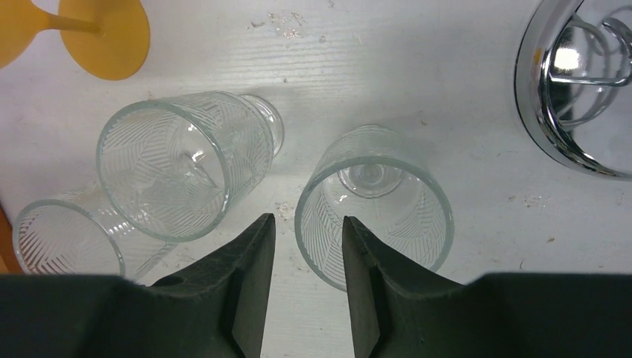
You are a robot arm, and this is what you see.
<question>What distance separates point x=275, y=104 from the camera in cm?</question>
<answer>It's roughly 24.2cm from the lens.</answer>
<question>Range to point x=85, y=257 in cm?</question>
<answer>Maybe 17.1cm.</answer>
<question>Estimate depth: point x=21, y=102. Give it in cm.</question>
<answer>That's 27.7cm.</answer>
